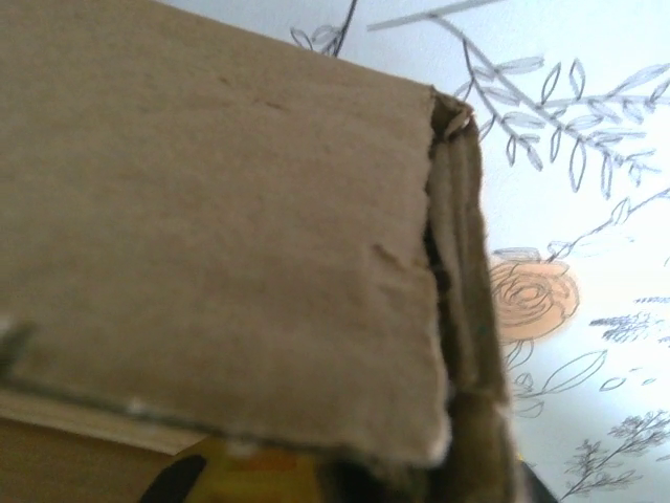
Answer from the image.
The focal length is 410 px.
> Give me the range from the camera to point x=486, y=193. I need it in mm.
I'd estimate 85 millimetres.
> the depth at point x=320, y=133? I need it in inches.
The depth is 2.7 inches.
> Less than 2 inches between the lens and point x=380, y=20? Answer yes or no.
no
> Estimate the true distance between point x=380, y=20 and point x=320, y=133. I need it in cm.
Straight line: 2.2 centimetres.
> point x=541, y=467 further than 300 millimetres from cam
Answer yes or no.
no
